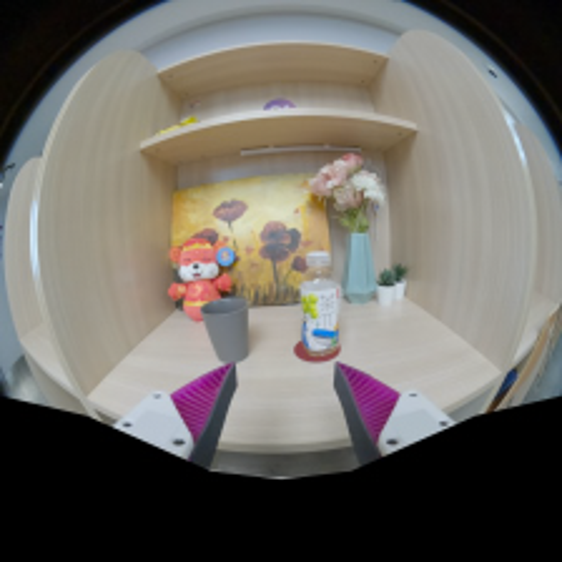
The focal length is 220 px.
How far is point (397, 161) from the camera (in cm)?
54.6
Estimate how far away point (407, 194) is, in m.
0.537
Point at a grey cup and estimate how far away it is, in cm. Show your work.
Location: (224, 319)
Edge pixels: (206, 329), (247, 329)
Apparent size = 247 − 206 = 41 px
Actual size ≈ 6.9 cm
Distance = focal length × actual size / apparent size = 220 × 6.9 / 41 = 37.0 cm
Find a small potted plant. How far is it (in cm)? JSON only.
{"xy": [385, 292], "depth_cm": 56.7}
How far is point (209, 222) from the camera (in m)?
0.644
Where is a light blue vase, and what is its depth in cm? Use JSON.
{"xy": [360, 284], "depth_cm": 57.6}
